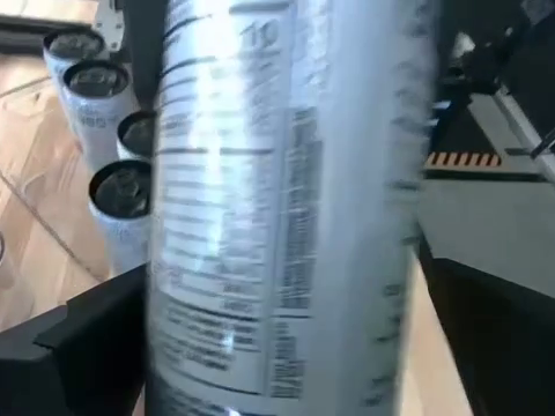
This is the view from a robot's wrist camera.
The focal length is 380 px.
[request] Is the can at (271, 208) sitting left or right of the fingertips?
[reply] Left
